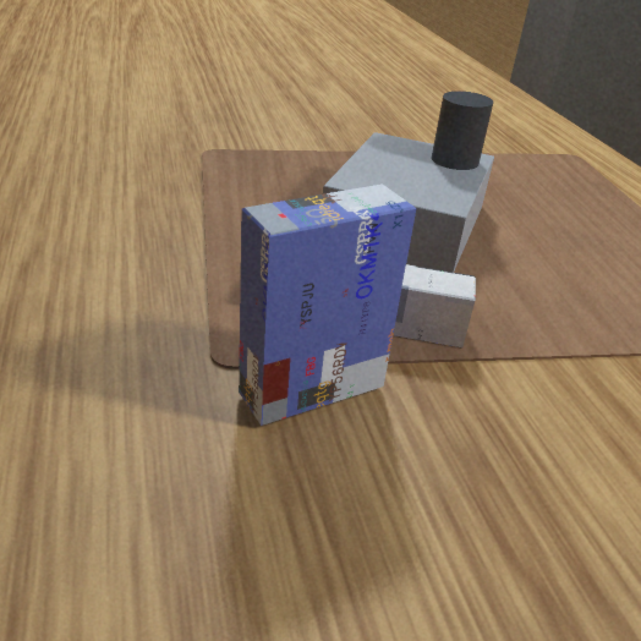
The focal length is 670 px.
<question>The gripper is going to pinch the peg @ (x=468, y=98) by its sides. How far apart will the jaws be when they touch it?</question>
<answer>3.0 cm</answer>
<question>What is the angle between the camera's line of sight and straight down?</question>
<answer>55°</answer>
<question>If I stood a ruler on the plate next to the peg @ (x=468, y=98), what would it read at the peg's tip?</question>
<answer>3.9 cm</answer>
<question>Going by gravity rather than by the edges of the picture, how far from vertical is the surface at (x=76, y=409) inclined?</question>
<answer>90°</answer>
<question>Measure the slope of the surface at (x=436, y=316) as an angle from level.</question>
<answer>90°</answer>
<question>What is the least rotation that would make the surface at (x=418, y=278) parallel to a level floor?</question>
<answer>0°</answer>
